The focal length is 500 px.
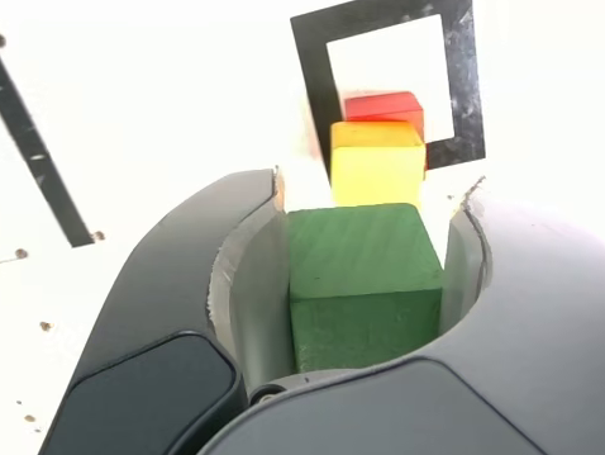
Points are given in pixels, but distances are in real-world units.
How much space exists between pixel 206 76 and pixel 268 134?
0.050 metres

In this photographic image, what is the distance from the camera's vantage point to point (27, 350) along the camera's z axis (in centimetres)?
40.1

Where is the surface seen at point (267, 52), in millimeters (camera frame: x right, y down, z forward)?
(-20, -99, 277)

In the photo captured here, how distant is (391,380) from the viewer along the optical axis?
61 mm

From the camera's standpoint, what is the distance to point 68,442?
0.202ft

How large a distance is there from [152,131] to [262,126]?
6.9cm

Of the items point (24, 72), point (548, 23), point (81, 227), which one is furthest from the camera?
point (81, 227)

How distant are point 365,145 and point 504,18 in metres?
0.115

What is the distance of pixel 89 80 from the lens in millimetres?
290

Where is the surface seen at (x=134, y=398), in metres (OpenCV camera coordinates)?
(-0.023, 0.023, 0.066)

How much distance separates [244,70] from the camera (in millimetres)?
283

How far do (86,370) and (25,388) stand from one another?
429 millimetres

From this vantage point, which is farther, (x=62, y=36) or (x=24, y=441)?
(x=24, y=441)

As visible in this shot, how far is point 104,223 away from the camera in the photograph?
33.7cm

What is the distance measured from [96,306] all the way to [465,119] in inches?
11.53

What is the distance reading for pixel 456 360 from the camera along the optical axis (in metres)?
0.062

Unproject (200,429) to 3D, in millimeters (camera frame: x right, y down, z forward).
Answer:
(-13, 26, 63)

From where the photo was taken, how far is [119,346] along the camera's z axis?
0.073 m

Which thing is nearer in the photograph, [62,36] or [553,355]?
[553,355]

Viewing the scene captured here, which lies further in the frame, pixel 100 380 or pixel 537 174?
pixel 537 174

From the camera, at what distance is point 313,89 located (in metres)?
0.286

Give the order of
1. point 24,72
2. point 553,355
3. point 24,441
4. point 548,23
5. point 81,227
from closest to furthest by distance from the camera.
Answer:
point 553,355, point 548,23, point 24,72, point 81,227, point 24,441

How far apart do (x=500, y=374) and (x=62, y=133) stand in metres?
0.313
